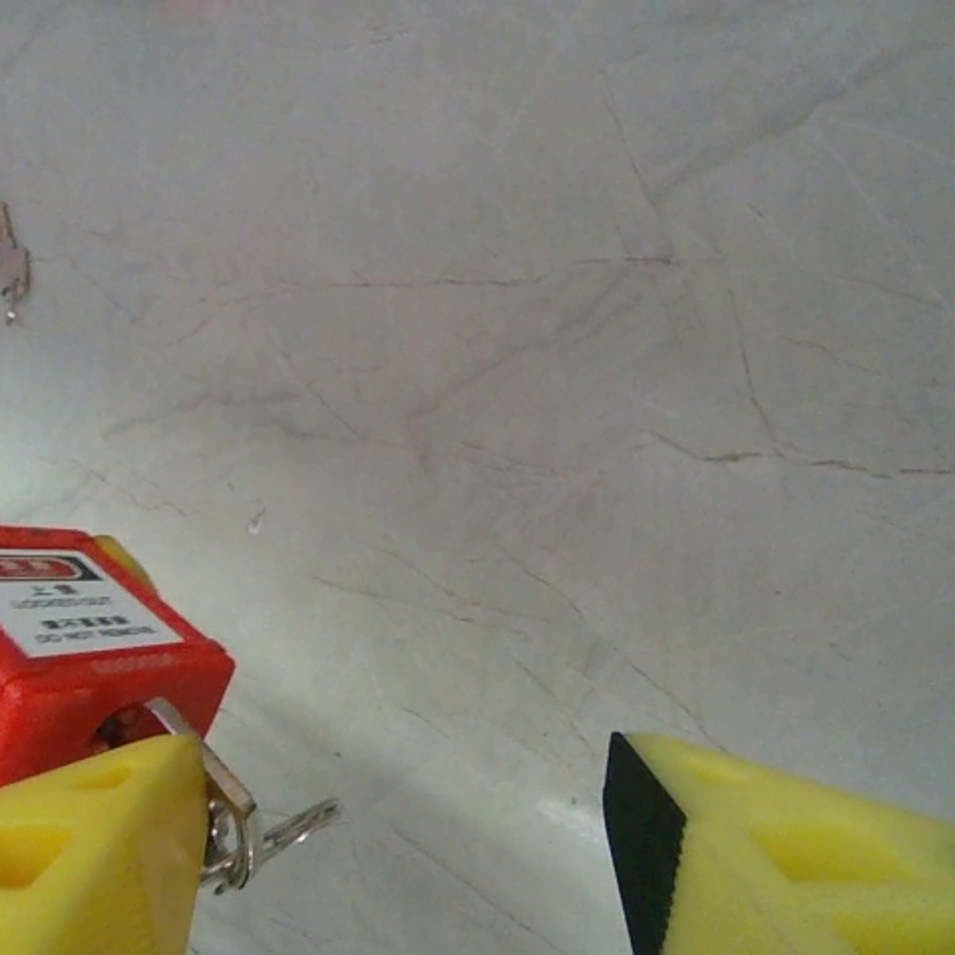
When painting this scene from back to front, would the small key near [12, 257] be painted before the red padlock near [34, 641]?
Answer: Yes
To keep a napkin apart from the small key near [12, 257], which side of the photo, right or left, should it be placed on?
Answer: Right
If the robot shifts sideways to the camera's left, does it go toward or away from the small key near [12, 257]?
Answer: Toward
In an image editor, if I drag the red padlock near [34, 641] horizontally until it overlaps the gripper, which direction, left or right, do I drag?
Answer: Right
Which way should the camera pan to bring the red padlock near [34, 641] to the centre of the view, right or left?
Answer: Left
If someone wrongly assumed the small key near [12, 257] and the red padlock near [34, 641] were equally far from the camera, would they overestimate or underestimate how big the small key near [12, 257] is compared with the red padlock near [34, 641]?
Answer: Underestimate
